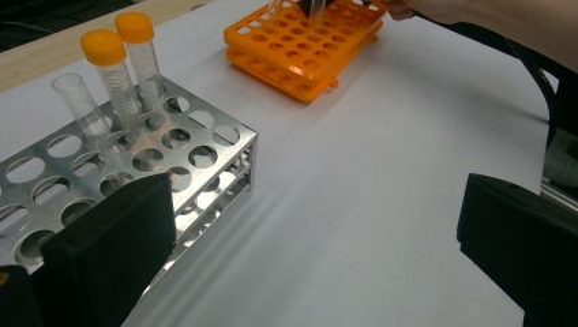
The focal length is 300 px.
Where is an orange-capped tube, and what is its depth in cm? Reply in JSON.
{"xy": [101, 41], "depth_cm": 16.5}
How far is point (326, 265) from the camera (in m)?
0.24
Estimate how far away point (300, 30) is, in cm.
35.3
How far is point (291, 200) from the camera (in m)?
0.27
